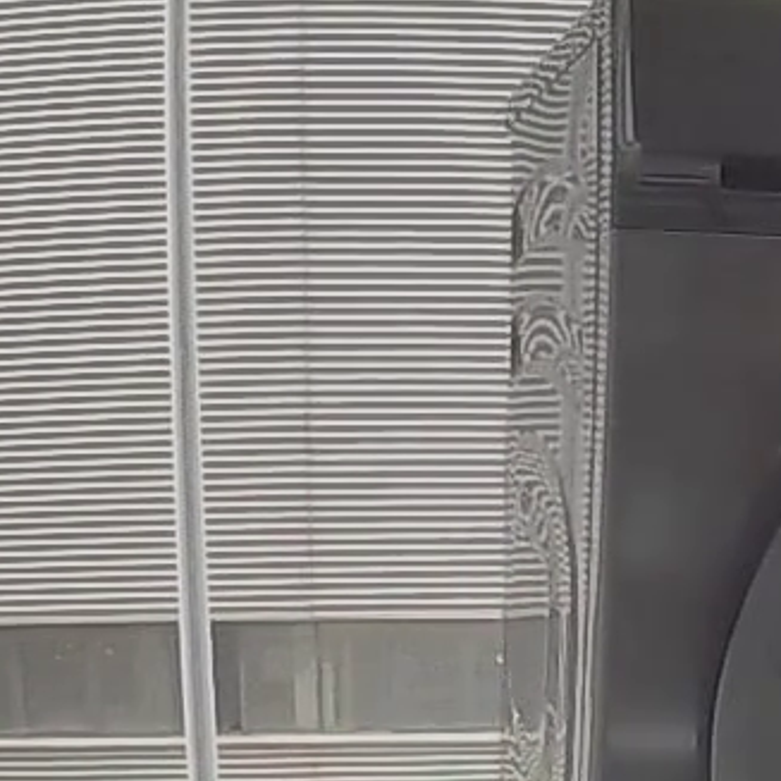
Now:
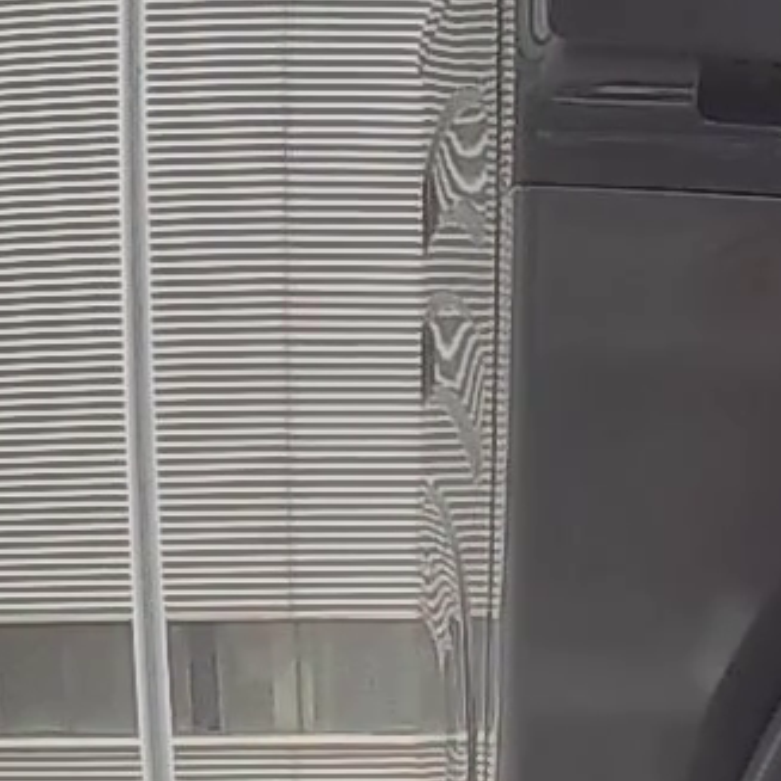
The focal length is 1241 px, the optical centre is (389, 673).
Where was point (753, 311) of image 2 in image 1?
[754, 305]
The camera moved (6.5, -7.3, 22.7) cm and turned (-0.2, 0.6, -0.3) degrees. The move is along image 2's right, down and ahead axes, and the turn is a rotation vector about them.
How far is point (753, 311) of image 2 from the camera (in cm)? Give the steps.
Match in image 1: (754, 305)
Lens distortion: too large to triangulate
Estimated depth ≈ 34.5 cm
